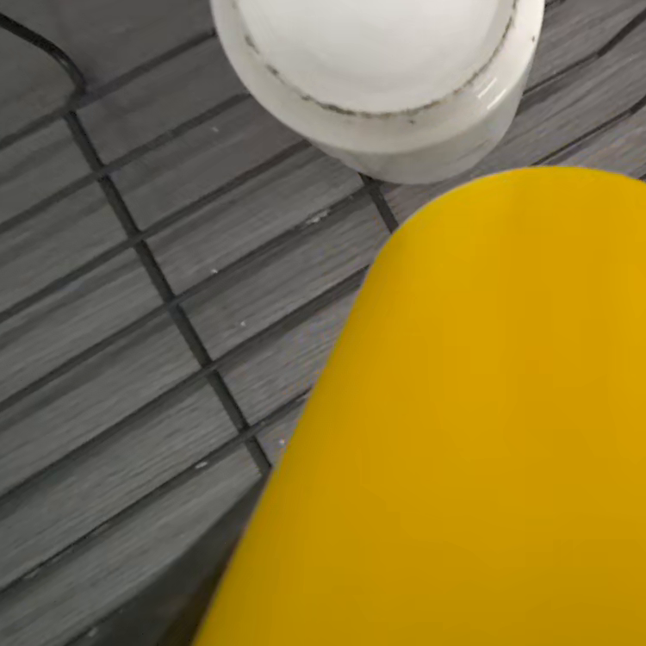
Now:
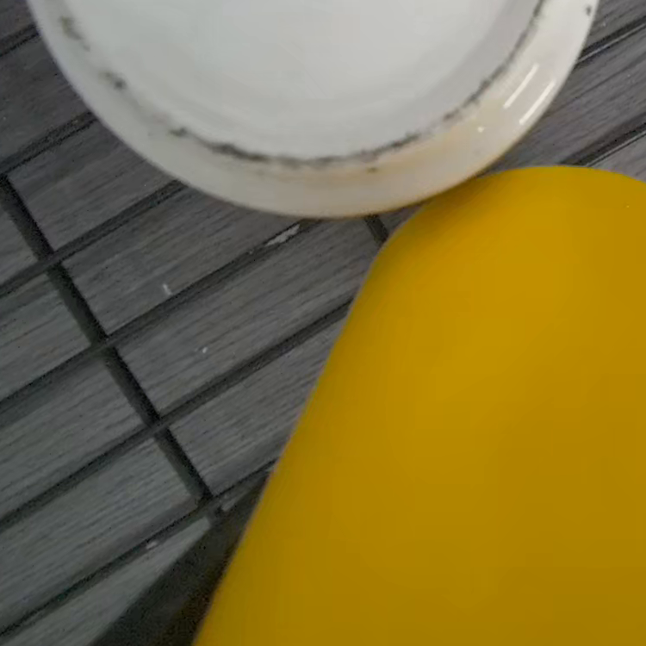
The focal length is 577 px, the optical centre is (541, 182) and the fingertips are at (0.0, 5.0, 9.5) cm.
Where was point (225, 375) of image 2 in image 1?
[259, 340]
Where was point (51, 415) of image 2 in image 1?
[113, 378]
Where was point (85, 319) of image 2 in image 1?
[160, 283]
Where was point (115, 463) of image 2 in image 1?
[164, 418]
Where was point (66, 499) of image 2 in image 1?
[120, 448]
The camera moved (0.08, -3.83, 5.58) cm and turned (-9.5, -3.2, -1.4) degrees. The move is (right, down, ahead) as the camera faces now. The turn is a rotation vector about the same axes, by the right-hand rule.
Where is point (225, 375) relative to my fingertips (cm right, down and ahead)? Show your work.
Match in image 1: (259, 340)
Lens distortion: small
With the camera's turn undone = (259, 340) rotated by (9.5, 3.2, 1.4) degrees = (303, 232)
Shift in y = 232 - 375 = -143 px
Pixels from centre = 232 - 182 = 50 px
Depth = (focal length · move down - pixels from centre · move ahead) / shift = (577 · (-3.83) - 50 · 5.58) / (-143) = (-2209.91 - 279) / (-143) = -2488.91 / (-143) = 17.4 cm
Right of the camera ≈ -9.6 cm
Down from the camera ≈ 5.5 cm
From the fingertips = (right, down, depth) - fingertips = (-9.6, 5.5, 17.4) - (0.0, 5.0, 9.5) = (-9.6, 0.5, 7.9) cm
Would closing now pinch that exact spot? no
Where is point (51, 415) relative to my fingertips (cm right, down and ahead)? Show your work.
Match in image 1: (113, 378)
Lens distortion: small
With the camera's turn undone = (113, 378) rotated by (9.5, 3.2, 1.4) degrees = (173, 262)
Shift in y = 262 - 415 = -153 px
Pixels from centre = 262 - 182 = 80 px
Depth = (focal length · move down - pixels from centre · move ahead) / shift = (577 · (-3.83) - 80 · 5.58) / (-153) = (-2209.91 - 446.4) / (-153) = -2656.31 / (-153) = 17.4 cm
Right of the camera ≈ -14.9 cm
Down from the camera ≈ 6.6 cm
From the fingertips = (right, down, depth) - fingertips = (-14.9, 6.6, 17.4) - (0.0, 5.0, 9.5) = (-14.9, 1.6, 7.9) cm
Would closing now pinch that exact spot? no
